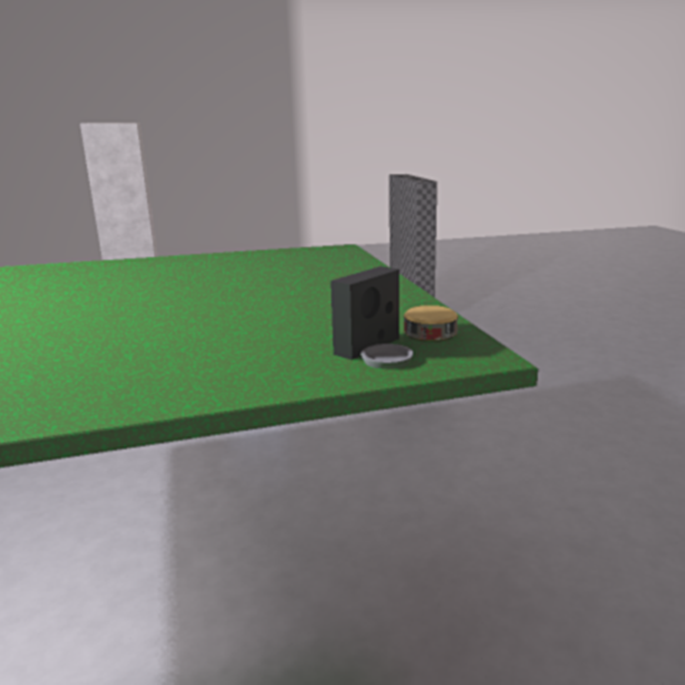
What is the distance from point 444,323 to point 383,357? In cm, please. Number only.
12.1
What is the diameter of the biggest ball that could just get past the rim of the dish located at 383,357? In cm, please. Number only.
6.4
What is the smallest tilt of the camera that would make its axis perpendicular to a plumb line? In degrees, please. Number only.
20
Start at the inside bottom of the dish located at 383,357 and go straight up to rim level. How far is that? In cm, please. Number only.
0.9
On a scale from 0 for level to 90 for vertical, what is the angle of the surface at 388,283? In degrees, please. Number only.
90
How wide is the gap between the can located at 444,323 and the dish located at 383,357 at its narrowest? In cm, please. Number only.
5.6
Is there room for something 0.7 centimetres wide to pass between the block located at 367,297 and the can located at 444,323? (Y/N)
Y
